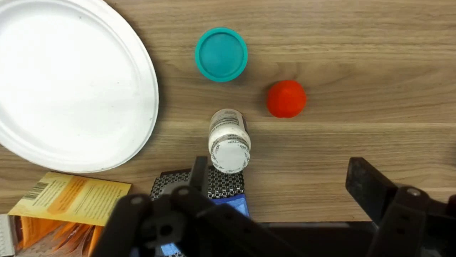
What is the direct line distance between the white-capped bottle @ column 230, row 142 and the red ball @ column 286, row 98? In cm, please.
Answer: 8.2 centimeters
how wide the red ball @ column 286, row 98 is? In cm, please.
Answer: 4.4 centimeters
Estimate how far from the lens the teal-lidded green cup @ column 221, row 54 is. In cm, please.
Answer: 25.1 centimeters
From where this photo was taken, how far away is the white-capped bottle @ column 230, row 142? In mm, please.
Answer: 251 millimeters
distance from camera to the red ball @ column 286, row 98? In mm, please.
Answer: 282 millimeters
